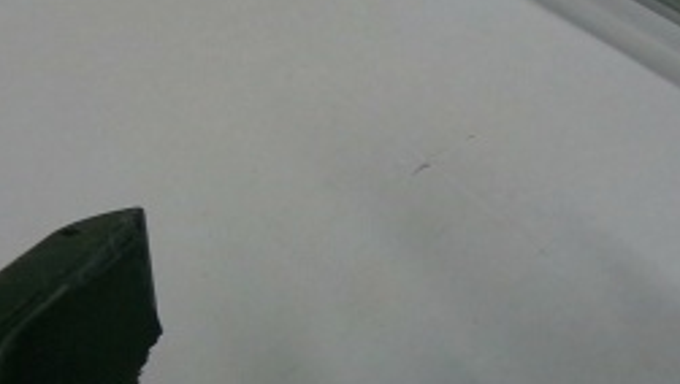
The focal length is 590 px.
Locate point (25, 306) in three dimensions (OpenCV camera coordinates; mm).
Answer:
(-33, 12, 64)

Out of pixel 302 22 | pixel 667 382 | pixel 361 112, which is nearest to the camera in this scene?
pixel 667 382

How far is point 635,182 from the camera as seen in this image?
16.5 centimetres

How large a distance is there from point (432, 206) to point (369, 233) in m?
0.020

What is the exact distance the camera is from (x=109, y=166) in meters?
0.186

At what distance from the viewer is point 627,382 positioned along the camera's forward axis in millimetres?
136

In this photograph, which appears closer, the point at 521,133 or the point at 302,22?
the point at 521,133

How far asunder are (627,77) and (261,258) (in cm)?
13.1

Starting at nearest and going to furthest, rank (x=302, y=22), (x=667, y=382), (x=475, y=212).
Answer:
(x=667, y=382)
(x=475, y=212)
(x=302, y=22)

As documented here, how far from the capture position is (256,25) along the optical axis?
0.216 m

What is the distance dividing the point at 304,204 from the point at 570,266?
7.6 centimetres

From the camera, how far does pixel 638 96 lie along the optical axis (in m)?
0.182

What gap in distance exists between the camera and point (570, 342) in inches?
5.60

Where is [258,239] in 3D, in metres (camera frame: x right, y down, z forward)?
(-0.022, 0.013, 0.167)

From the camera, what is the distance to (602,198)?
16.3 centimetres

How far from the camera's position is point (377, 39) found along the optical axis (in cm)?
20.6

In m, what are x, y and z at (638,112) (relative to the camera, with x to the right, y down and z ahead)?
(0.095, -0.025, 0.179)

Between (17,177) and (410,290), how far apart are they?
12.5 cm

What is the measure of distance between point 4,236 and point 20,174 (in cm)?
2.2

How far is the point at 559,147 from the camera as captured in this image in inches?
6.87

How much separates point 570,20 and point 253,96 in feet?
0.376

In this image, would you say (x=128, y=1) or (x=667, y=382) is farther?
(x=128, y=1)

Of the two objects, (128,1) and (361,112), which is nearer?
(361,112)
